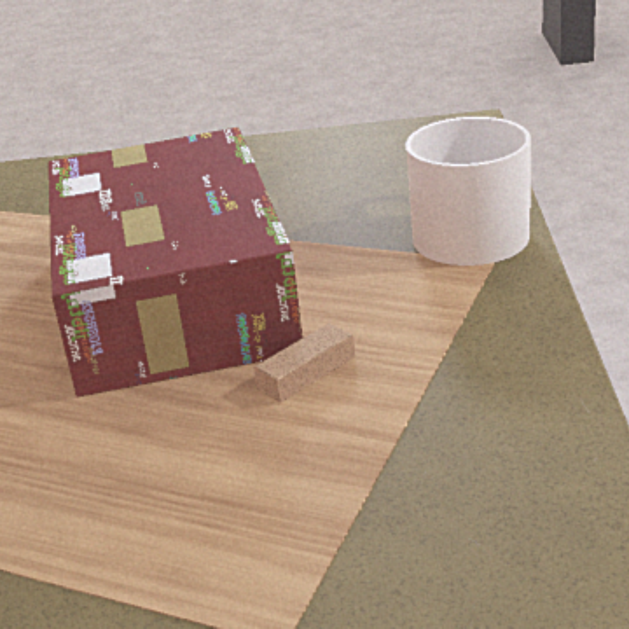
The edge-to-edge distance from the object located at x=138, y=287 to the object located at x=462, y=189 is 9.9 centimeters.
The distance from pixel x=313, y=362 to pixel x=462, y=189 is 16.4 centimeters.
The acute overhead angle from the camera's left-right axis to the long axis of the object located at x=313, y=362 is 44°.
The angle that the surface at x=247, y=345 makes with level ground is 90°.
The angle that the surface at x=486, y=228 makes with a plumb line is 1°.
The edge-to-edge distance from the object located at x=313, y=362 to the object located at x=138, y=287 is 0.7 centimeters.
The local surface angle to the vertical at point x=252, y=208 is 90°.
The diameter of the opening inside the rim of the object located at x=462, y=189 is 7.5 centimeters.
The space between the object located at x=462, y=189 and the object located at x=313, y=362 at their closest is 11.9 centimeters.
